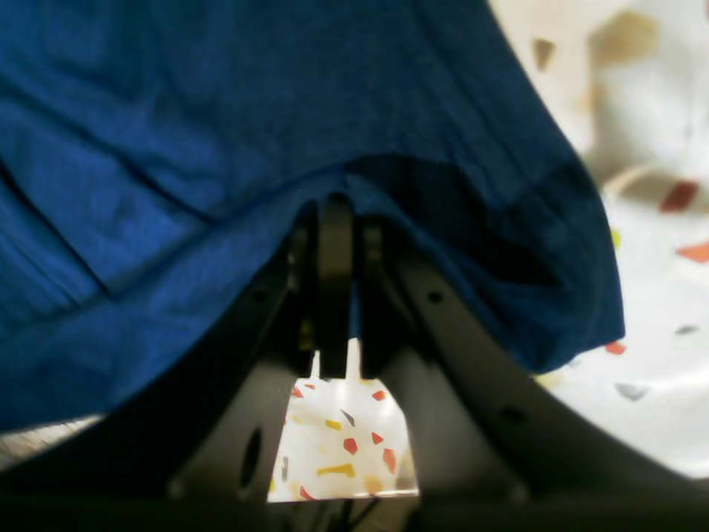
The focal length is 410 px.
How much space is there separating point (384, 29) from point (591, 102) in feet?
0.184

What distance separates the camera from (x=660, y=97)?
0.096 meters

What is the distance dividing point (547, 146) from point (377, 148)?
0.047 m

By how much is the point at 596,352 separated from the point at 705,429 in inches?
1.64

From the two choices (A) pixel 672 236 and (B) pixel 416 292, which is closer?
(B) pixel 416 292

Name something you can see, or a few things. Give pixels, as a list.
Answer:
- t-shirt (129, 148)

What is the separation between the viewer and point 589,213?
115 millimetres

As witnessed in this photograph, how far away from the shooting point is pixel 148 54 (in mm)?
134

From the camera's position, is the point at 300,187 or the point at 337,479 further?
the point at 337,479

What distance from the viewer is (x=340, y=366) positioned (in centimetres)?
9.8

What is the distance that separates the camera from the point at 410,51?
0.110 meters

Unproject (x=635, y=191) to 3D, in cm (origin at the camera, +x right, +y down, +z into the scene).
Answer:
(7.5, -2.0, 10.9)

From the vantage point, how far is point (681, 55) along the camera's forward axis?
0.091 metres

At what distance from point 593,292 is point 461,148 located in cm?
5.6

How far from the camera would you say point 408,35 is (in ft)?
0.352

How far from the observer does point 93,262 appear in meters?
0.194

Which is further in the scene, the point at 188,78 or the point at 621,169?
the point at 188,78

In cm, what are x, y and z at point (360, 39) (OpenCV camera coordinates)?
(0.2, -6.3, 11.2)
